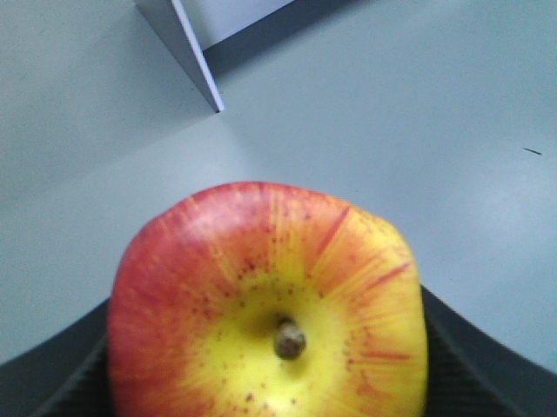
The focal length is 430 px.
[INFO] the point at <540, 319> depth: 1.01 m
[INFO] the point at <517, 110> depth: 1.29 m
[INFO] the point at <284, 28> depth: 1.64 m
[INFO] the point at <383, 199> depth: 1.22 m
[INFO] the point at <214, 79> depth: 1.56 m
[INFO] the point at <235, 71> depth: 1.57 m
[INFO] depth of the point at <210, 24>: 1.59 m
